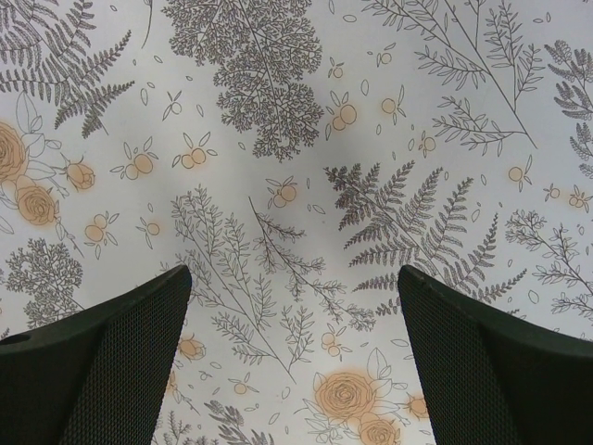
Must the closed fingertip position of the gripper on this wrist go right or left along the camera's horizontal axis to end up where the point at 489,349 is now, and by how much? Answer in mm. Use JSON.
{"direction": "right", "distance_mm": 43}

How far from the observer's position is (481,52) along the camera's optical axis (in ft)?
0.672

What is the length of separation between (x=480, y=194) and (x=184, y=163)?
0.185 meters

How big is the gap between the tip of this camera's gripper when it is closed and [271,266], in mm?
95

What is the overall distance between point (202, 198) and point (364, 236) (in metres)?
0.107

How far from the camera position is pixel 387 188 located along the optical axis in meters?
0.226

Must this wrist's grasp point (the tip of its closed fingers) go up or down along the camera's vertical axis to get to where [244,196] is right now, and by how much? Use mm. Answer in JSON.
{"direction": "up", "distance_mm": 39}

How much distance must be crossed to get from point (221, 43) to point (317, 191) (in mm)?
104

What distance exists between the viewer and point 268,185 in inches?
9.06

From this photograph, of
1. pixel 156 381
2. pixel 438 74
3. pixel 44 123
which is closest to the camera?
pixel 156 381

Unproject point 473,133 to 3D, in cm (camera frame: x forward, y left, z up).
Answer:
(21.5, -10.5, 5.5)

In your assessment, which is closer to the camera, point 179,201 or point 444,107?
point 444,107

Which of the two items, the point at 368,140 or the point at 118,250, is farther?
the point at 118,250

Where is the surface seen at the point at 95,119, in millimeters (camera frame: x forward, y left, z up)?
(227, 126, 67)

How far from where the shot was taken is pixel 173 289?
0.128 meters

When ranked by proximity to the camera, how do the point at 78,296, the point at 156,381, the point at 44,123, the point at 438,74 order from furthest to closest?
the point at 78,296 → the point at 44,123 → the point at 438,74 → the point at 156,381

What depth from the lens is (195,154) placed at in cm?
22.8

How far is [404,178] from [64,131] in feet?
0.711

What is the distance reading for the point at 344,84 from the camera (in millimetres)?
213

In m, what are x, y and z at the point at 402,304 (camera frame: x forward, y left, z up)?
(0.146, -0.042, -0.031)

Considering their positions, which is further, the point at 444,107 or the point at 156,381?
the point at 444,107

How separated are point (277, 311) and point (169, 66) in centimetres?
17.0

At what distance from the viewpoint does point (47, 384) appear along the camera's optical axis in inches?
2.55

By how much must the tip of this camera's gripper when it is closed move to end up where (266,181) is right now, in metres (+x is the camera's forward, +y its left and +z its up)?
(0.080, 0.018, 0.048)

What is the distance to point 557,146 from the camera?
0.702 ft

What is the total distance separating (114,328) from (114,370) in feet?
0.034

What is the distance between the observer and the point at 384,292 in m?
0.242
